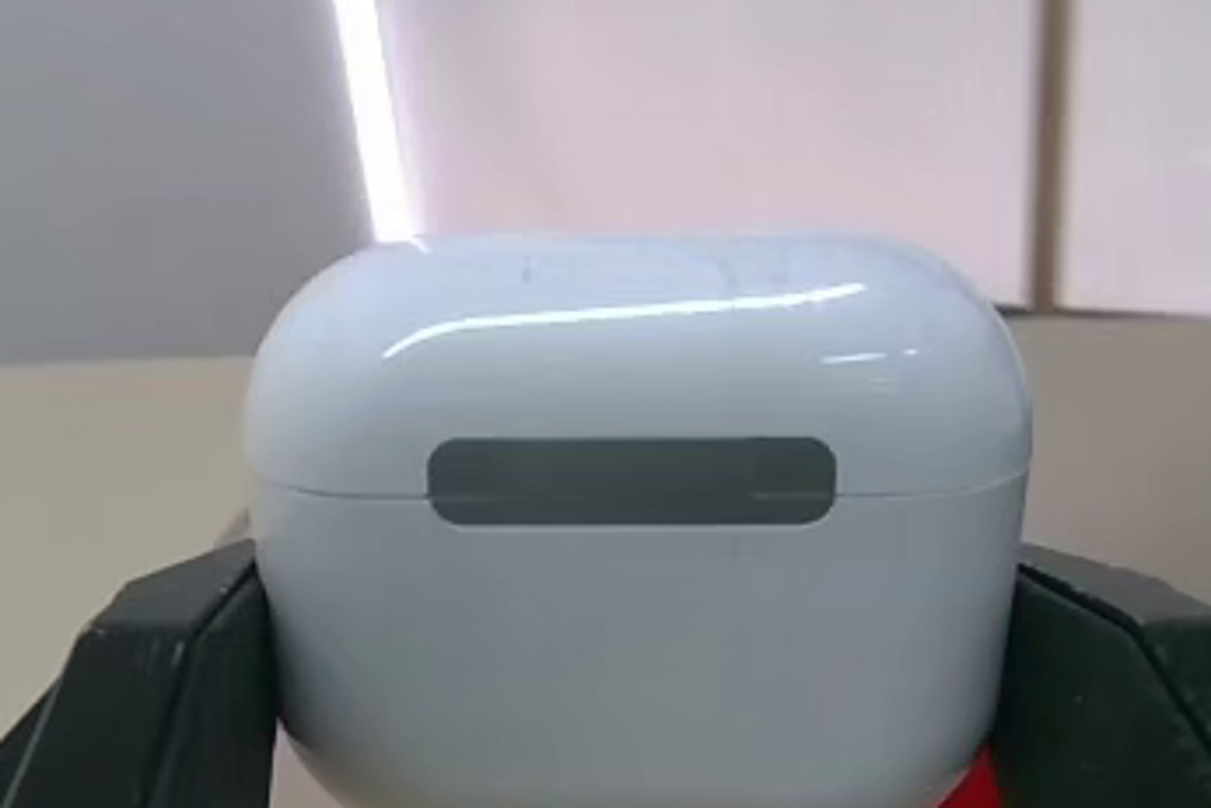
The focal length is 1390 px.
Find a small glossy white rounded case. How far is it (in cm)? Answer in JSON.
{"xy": [638, 526], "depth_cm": 8.6}
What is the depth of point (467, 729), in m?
0.092
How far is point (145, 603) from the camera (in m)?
0.089
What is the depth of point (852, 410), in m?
0.082
